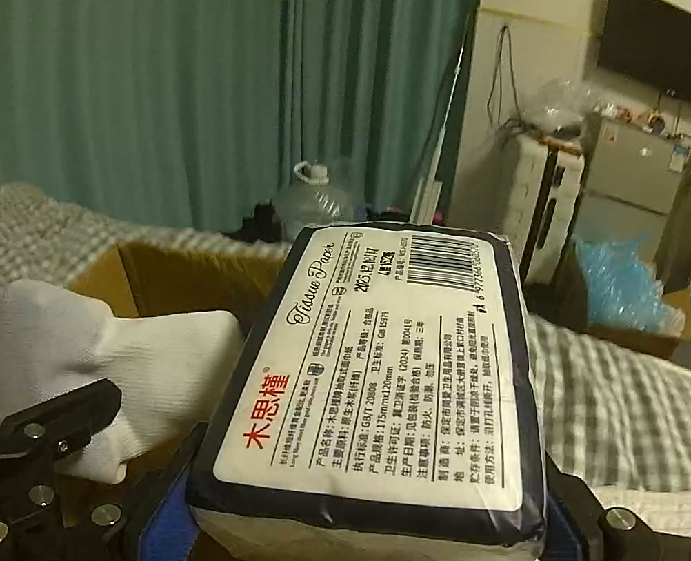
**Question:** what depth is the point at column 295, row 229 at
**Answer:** 156.5 cm from the camera.

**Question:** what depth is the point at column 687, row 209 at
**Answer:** 143.1 cm from the camera.

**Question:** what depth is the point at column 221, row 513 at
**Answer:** 7.6 cm from the camera.

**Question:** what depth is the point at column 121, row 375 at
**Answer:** 13.4 cm from the camera.

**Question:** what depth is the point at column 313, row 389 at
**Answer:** 9.5 cm from the camera.

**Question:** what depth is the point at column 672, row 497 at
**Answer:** 20.4 cm from the camera.

